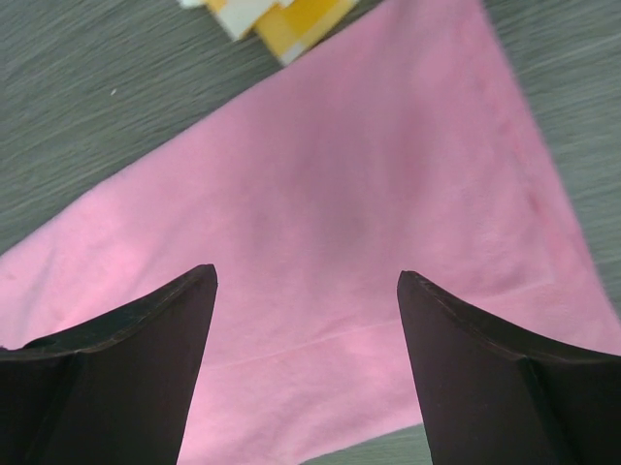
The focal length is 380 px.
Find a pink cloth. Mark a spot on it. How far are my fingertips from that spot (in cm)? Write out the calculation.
Where the fingertips would meet: at (304, 277), depth ~ 14.9 cm
Pink cloth: at (389, 155), depth ~ 17.5 cm
Ahead = object depth - fingertip depth = 17.5 - 14.9 = 2.6 cm
Right of the fingertips ~ 3.8 cm
Down from the fingertips ~ -5.3 cm
Total distance = sqrt(ahead**2 + right**2 + down**2) = sqrt(2.6**2 + 3.8**2 + (-5.3)**2) = 7.0 cm
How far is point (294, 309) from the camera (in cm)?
21.1
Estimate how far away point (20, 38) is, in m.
0.20
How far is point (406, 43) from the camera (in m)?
0.16
